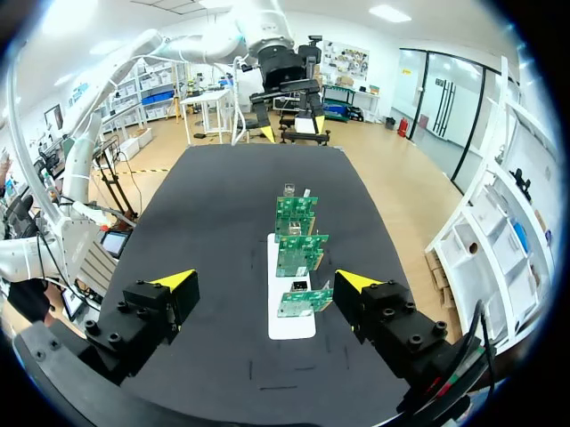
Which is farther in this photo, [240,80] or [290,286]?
[240,80]

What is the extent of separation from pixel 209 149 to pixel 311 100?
52.7cm

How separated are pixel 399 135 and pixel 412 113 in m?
0.764

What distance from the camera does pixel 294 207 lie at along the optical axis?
0.306 meters

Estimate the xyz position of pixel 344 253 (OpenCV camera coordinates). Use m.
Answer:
(0.159, 0.102, 0.390)

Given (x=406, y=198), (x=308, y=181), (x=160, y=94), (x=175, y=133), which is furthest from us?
(x=160, y=94)

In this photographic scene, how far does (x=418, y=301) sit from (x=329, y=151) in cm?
123.9

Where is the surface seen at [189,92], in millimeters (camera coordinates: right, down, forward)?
(-1067, -1477, 1904)

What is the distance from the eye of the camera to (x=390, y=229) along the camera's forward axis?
143.8cm

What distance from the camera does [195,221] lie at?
0.443 metres

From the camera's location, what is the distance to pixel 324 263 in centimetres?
37.2

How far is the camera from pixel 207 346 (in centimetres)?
23.8

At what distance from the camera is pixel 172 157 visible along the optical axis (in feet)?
7.351

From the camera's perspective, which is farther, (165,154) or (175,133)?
(175,133)

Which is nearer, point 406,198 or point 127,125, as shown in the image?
point 406,198

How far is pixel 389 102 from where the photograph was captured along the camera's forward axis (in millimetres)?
3659

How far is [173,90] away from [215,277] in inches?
182.27

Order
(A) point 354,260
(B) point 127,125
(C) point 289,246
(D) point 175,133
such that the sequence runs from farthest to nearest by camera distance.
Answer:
(B) point 127,125, (D) point 175,133, (A) point 354,260, (C) point 289,246

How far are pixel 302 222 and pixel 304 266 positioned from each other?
0.258 feet

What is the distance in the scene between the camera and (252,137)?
2710 mm

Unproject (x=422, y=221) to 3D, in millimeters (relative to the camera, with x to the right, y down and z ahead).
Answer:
(1563, 142, 1507)

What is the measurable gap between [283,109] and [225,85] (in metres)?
1.253

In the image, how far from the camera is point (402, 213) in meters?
1.585
